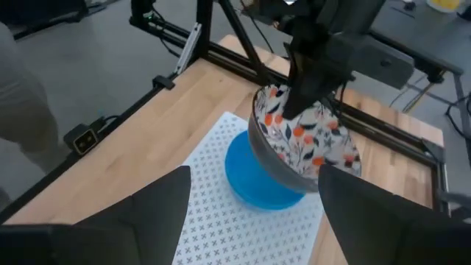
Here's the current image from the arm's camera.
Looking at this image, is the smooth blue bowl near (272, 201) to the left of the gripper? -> No
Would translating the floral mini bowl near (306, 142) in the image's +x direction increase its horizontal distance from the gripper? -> Yes
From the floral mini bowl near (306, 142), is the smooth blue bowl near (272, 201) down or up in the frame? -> Down
